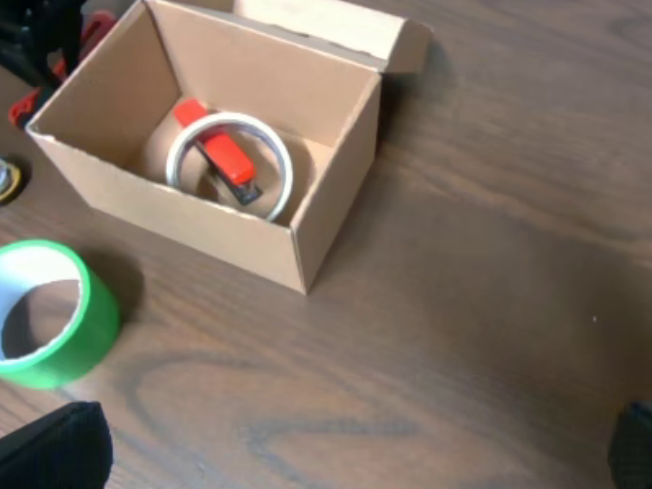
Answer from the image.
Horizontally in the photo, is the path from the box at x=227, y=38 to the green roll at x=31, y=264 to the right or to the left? Left
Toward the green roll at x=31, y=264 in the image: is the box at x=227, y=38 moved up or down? Down
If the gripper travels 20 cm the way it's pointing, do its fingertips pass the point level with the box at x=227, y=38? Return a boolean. False
